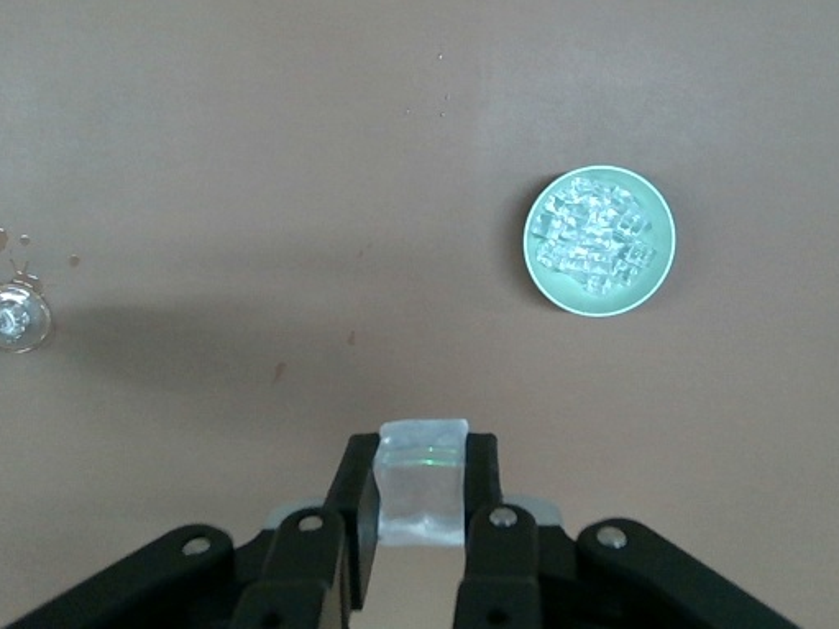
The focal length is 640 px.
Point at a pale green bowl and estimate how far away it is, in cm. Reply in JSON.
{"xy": [560, 288], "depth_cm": 58.3}
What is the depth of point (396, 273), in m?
0.62
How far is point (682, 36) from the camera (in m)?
0.59
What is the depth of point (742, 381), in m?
0.63
